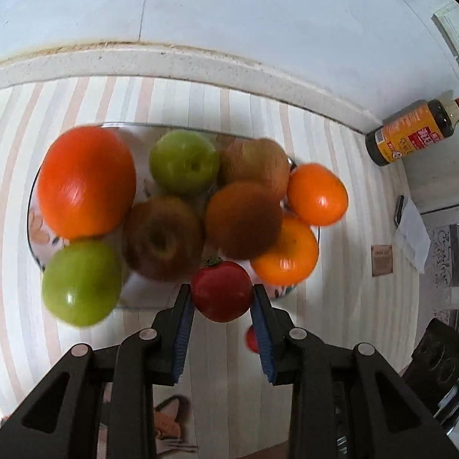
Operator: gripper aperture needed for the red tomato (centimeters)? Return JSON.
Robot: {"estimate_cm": 3.0}
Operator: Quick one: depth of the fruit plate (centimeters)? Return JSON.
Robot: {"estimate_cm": 16.6}
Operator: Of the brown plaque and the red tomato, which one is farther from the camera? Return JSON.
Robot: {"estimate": "brown plaque"}
